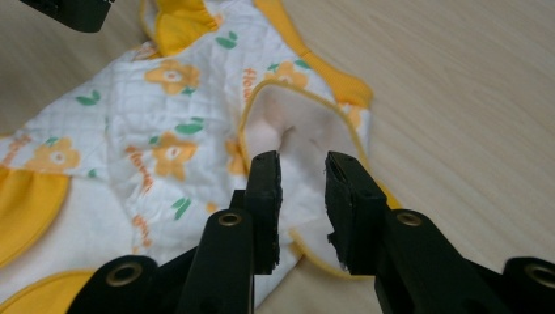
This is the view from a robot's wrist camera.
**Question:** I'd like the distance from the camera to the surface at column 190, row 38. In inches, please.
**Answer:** about 7.8 in

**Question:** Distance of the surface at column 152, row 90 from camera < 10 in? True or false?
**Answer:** true

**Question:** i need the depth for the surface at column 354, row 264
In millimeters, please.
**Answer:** about 77 mm

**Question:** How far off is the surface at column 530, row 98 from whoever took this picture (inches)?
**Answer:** about 7.9 in

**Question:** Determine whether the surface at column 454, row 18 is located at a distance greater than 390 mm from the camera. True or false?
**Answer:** false

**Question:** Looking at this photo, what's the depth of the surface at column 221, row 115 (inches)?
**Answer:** about 6.6 in

